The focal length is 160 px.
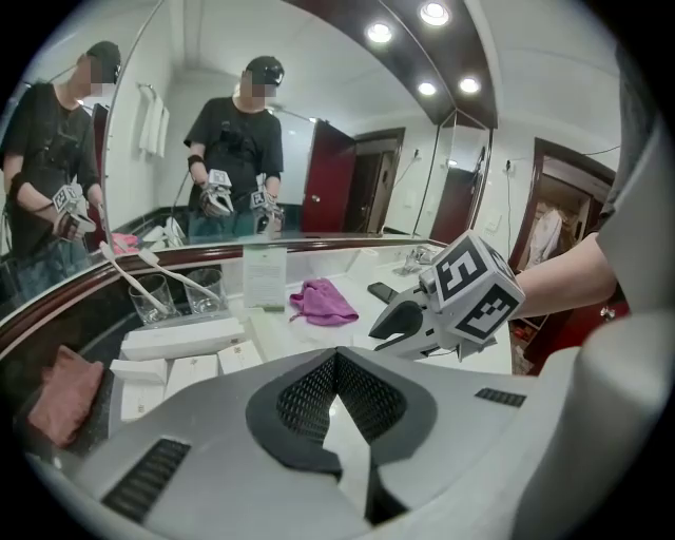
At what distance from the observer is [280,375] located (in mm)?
63

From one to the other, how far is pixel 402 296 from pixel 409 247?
71.0 cm

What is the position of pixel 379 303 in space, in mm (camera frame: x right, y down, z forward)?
(137, 106, 456)

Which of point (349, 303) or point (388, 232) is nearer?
point (349, 303)

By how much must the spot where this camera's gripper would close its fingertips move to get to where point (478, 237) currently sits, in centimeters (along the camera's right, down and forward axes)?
(13.2, -8.2, 1.0)

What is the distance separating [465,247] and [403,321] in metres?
0.143

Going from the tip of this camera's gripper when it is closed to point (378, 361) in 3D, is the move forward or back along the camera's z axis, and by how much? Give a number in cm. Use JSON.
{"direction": "back", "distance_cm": 3.2}

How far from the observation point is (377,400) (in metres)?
0.060

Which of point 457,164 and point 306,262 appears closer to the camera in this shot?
point 306,262

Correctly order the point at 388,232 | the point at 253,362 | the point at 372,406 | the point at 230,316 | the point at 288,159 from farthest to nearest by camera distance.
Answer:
the point at 288,159 > the point at 388,232 > the point at 230,316 > the point at 253,362 > the point at 372,406

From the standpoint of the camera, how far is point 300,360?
0.083 m

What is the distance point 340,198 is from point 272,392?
7.136ft

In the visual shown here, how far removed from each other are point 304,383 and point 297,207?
9.137ft

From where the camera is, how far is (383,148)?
5.036 ft

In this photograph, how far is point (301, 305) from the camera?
0.361m

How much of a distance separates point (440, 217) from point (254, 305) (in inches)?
55.26

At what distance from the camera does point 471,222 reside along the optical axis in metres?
1.004

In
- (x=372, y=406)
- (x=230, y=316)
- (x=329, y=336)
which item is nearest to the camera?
(x=372, y=406)

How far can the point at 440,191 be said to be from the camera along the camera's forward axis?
115.3 cm

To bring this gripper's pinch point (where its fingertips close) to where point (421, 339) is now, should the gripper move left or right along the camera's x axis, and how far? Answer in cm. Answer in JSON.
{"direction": "right", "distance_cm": 9.5}

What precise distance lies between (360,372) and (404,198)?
5.486ft

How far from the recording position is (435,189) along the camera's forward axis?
118.1 centimetres

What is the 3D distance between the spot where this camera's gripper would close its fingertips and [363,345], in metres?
0.123

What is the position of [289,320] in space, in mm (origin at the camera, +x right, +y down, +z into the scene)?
(-95, 114, 330)

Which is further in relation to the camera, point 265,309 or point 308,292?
point 308,292

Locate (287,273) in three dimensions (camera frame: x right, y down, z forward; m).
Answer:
(-0.128, 0.017, 0.435)

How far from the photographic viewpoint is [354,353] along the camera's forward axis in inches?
3.70
